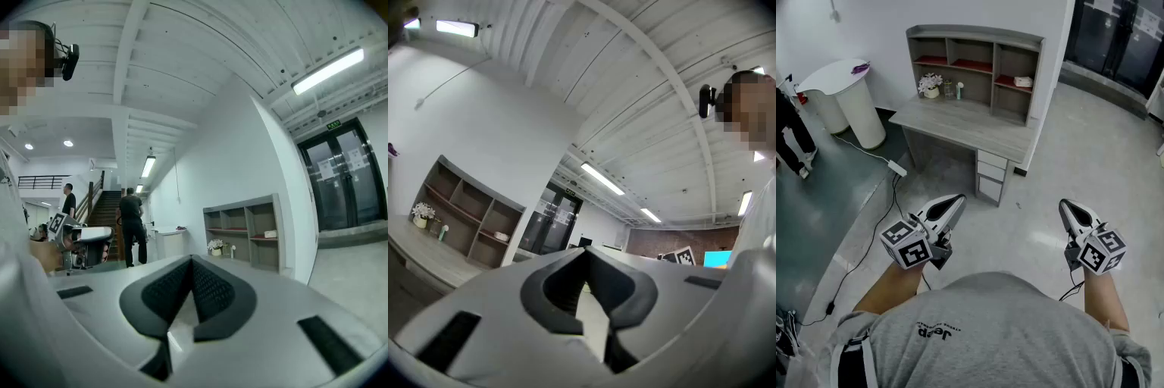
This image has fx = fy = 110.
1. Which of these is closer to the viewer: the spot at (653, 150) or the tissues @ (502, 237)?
The tissues @ (502, 237)
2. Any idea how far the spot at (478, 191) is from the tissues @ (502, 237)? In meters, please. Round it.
0.4 meters
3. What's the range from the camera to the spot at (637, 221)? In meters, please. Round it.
4.9 meters
